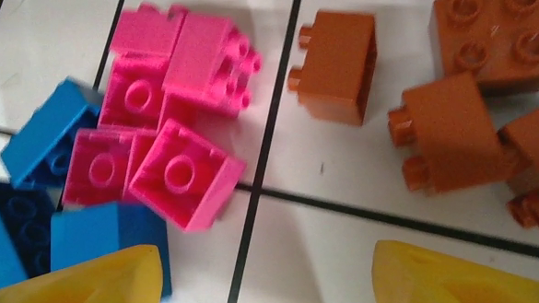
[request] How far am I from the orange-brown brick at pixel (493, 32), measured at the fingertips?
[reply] 9.9 cm
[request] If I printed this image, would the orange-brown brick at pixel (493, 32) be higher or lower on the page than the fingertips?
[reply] higher
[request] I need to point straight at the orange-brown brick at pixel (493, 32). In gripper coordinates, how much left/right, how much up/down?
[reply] 7.2 cm right and 4.9 cm up
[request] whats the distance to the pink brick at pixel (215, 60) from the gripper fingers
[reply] 7.3 cm
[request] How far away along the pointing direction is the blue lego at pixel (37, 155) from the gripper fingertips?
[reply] 6.2 cm
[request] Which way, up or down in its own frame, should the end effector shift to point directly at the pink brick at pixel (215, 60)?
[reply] up
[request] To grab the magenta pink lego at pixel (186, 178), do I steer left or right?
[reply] left
